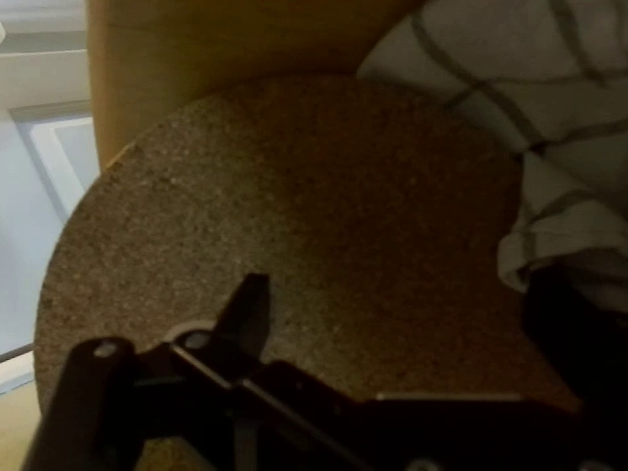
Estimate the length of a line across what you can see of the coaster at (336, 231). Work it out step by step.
Physical span ≈ 14.1 cm
Opposite edges: (58, 242), (496, 242)
Span in the image = 496 − 58 = 438 px
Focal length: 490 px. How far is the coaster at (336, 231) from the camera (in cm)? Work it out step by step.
Distance = focal length × physical span / span in the image = 490 × 14.1 / 438 = 15.8 cm
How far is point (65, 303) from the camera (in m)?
0.157
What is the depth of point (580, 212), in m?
0.136
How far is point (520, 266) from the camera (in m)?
0.145
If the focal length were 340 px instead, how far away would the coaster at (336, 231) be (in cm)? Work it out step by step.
Distance = focal length × physical span / span in the image = 340 × 14.1 / 438 = 10.9 cm
